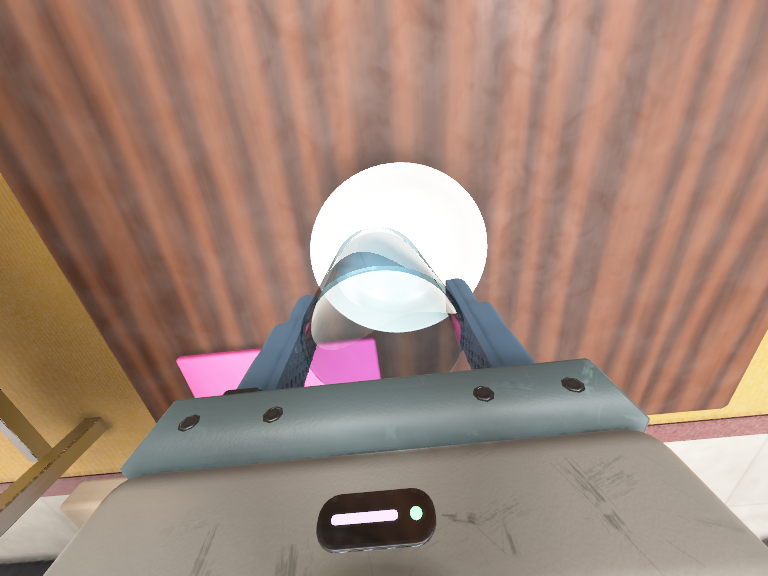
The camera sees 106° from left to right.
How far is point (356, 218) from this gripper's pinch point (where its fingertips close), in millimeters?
181

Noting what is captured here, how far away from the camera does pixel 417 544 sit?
0.042 metres

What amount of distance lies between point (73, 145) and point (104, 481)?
55.7 centimetres

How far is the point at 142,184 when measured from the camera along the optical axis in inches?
12.32

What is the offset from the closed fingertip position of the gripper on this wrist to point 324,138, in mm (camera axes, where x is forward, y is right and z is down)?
(133, -61, -163)

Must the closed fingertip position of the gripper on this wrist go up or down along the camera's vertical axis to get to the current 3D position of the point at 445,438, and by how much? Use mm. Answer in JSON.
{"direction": "down", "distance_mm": 22}

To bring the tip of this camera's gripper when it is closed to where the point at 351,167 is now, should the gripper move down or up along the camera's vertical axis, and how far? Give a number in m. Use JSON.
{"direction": "up", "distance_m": 0.138}

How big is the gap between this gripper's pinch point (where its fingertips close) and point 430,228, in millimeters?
192

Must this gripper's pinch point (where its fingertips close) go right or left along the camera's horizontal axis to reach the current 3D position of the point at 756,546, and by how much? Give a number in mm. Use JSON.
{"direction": "right", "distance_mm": 51}

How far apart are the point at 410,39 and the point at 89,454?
1.640m

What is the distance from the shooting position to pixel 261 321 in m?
0.387

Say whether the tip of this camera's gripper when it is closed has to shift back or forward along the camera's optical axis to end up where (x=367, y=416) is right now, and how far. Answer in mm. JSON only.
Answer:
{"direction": "back", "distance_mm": 98}

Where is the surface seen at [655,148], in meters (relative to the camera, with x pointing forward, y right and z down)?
(0.306, 0.289, -0.148)

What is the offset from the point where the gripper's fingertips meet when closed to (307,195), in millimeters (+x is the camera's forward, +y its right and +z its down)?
(157, -84, -111)

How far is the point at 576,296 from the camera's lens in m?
0.378

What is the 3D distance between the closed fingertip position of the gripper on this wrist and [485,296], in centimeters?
25.1

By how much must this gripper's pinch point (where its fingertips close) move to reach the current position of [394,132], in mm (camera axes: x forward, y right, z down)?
(132, 12, -168)

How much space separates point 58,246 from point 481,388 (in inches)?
19.51

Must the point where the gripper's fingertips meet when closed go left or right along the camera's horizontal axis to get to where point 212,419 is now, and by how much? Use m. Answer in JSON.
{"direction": "left", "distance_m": 0.041}

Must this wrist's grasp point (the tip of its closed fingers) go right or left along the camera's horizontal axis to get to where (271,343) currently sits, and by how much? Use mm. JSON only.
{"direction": "left", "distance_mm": 46}
